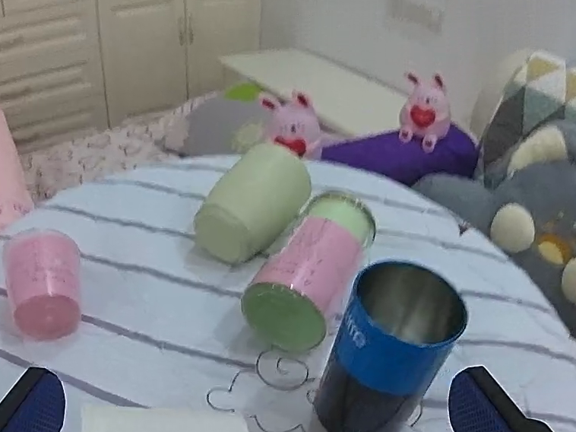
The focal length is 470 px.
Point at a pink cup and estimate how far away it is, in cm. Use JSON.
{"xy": [42, 262], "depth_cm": 33.2}
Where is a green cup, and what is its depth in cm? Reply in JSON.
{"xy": [261, 194], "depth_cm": 40.8}
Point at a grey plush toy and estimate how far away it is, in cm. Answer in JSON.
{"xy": [561, 218], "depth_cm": 73.3}
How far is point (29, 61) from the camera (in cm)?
166.9
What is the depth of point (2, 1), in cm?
147.8
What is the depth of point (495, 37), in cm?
111.1
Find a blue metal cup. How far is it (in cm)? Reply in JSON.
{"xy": [405, 318], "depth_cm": 26.7}
